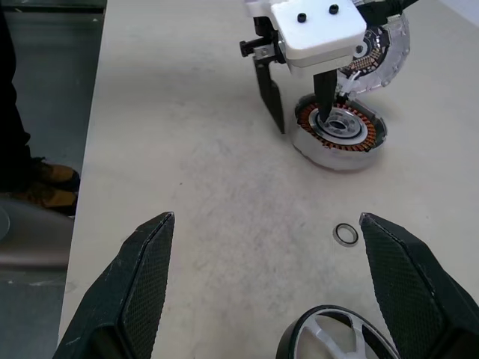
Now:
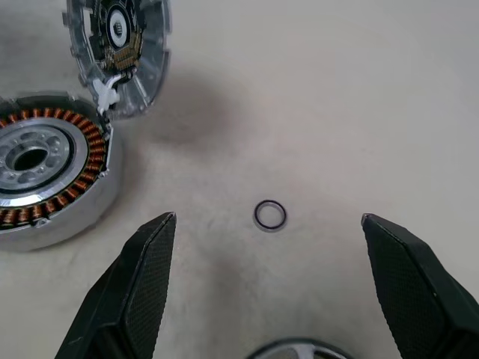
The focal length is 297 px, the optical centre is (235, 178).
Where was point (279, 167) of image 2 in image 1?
[361, 205]
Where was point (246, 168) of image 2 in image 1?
[336, 198]
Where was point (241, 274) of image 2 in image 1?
[316, 264]
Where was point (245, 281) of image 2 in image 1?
[318, 269]
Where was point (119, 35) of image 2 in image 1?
moved
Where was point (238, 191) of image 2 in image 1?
[326, 211]
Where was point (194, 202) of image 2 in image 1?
[295, 207]
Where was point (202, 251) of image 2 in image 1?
[293, 240]
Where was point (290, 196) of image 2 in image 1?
hidden
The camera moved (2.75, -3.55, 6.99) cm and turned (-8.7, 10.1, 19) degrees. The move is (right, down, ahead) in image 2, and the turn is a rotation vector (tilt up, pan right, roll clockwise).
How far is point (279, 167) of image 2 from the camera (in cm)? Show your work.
In image 1: (361, 205)
Lens distortion: small
Without the rotation = (361, 205) rotated by (8.7, -10.1, -19) degrees = (299, 128)
Disparity in y = 128 - 167 = -39 px
Pixels from centre = 128 - 178 = -50 px
Depth = (focal length * move down - pixels from centre * move ahead) / disparity = (297 * (-3.55) - (-50) * 6.99) / (-39) = (-1054.35 - (-349.5)) / (-39) = -704.85 / (-39) = 18.1 cm
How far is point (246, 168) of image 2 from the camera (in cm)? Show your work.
In image 1: (336, 198)
Lens distortion: small
Without the rotation = (336, 198) rotated by (8.7, -10.1, -19) degrees = (275, 129)
Disparity in y = 129 - 168 = -39 px
Pixels from centre = 129 - 178 = -49 px
Depth = (focal length * move down - pixels from centre * move ahead) / disparity = (297 * (-3.55) - (-49) * 6.99) / (-39) = (-1054.35 - (-342.51)) / (-39) = -711.84 / (-39) = 18.3 cm
